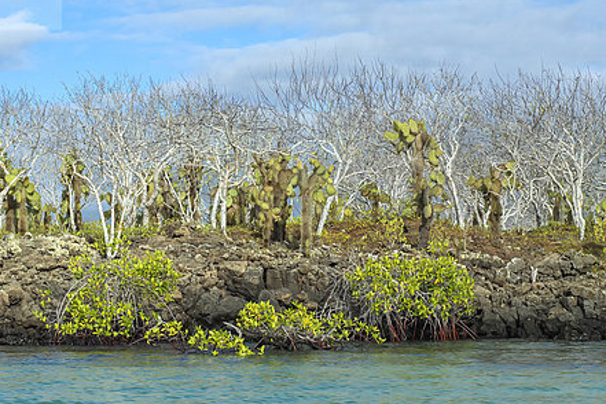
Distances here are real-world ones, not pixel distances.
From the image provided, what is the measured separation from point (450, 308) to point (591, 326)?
3816 mm

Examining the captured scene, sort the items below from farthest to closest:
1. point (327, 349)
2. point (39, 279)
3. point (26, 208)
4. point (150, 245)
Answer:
point (26, 208), point (150, 245), point (39, 279), point (327, 349)

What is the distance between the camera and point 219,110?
40.4 m

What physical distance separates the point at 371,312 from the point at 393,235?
1157cm

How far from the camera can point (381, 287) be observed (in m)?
22.3

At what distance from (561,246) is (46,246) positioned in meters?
18.8

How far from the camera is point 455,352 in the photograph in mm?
21681

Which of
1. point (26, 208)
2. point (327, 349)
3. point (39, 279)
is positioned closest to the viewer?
point (327, 349)

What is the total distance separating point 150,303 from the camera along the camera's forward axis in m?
23.1

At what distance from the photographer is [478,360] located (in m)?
20.5

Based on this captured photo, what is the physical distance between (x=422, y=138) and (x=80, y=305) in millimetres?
15537

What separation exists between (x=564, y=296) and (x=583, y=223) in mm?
14973

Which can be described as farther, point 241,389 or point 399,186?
point 399,186

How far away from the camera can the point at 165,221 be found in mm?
44710

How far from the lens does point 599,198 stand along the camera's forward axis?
5868 cm

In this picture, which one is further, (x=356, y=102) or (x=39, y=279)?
(x=356, y=102)

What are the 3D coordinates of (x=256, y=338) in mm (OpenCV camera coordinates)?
(-1086, 3177, 21563)

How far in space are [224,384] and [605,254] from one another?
17.6 meters

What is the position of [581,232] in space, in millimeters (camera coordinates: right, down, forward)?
(11425, 1268, 38570)

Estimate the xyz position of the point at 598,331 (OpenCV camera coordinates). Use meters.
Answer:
(7.54, 3.32, 24.04)

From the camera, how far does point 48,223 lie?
48.0 meters

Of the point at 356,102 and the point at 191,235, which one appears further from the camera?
the point at 356,102

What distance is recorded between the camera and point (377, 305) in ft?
73.0
